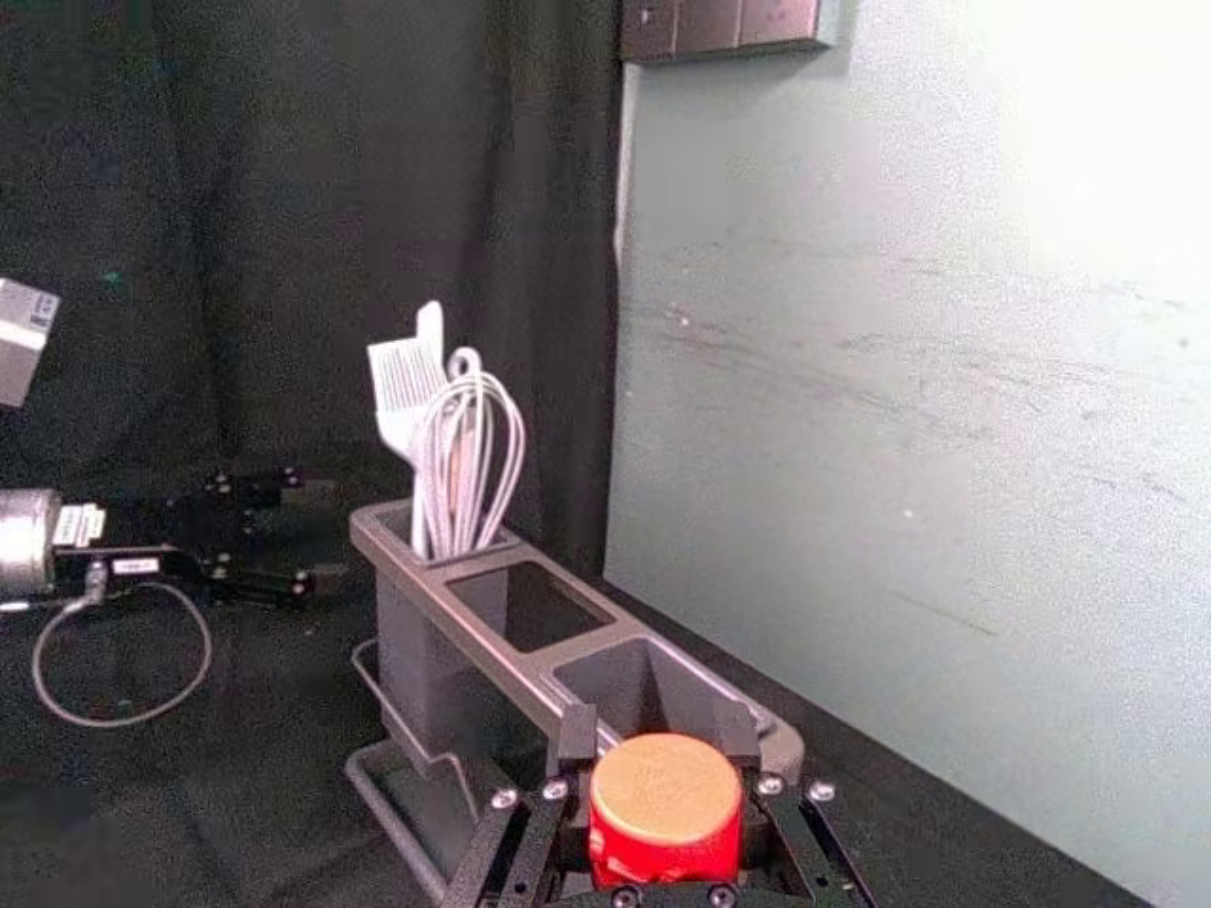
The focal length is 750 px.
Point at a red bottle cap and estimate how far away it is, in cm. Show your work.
Pixel: (663, 808)
Opposite edges: (591, 811), (744, 811)
Size in pixels = 744 - 591 = 153 px
Real size ≈ 2.5 cm
Depth = focal length * real size / size in pixels = 750 * 2.5 / 153 = 12.3 cm
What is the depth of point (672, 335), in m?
0.94
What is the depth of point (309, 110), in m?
0.79
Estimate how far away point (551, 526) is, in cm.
108.7
